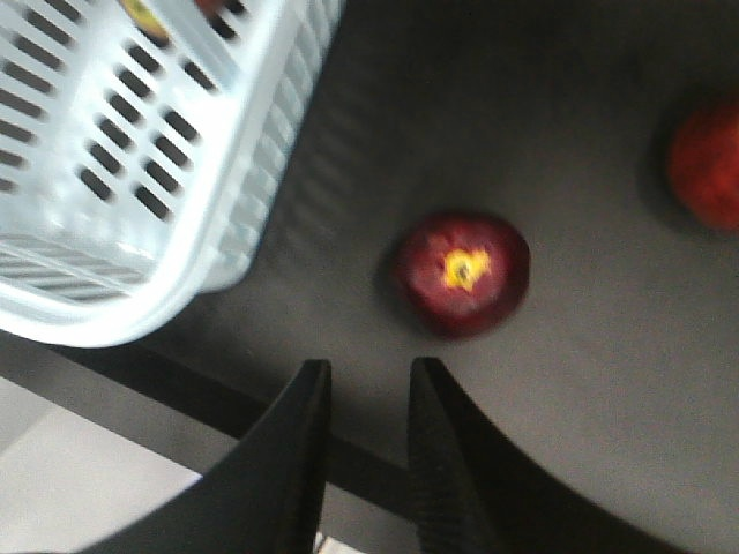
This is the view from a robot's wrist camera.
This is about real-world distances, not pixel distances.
| the point at (616, 110) to the point at (37, 208) dist | 14.3 inches. |
| sensor-to-point at (525, 34) distance | 14.4 inches. |
| the point at (678, 31) depth from viewpoint | 14.3 inches. |
| distance between the point at (678, 31) and the point at (344, 431) | 12.7 inches. |
| measured distance the point at (525, 34) to the point at (438, 342) | 8.0 inches. |
| viewer distance to the point at (238, 478) | 3.0 inches. |
| the point at (37, 208) z distance from camera | 14.1 inches. |
